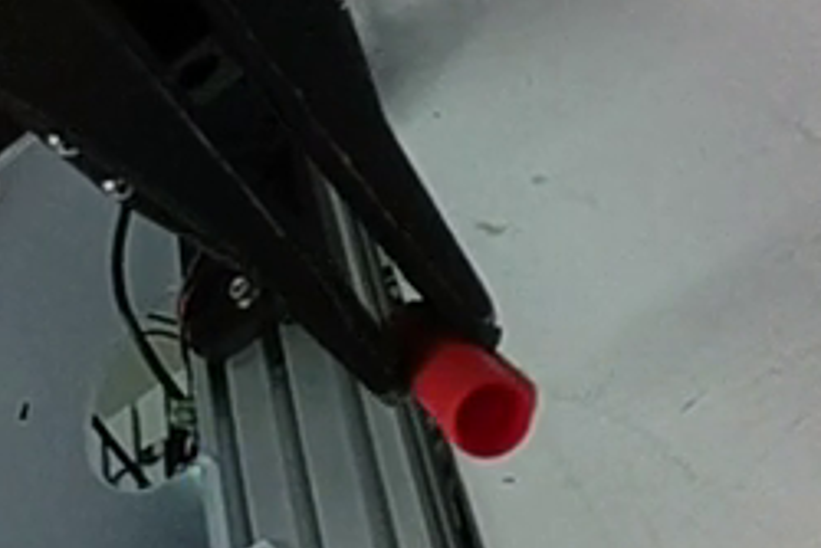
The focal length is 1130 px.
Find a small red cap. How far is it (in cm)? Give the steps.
Position in the image: (481, 401)
Endpoints: (428, 349), (521, 442)
Size in the image = √((521 − 428)² + (442 − 349)²) = 132 px
Actual size ≈ 1.7 cm
Distance from the camera = focal length × actual size ÷ size in the image = 1130 × 1.7 ÷ 132 = 14.6 cm
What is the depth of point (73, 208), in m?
0.62
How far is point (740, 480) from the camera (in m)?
0.34
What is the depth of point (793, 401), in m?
0.34
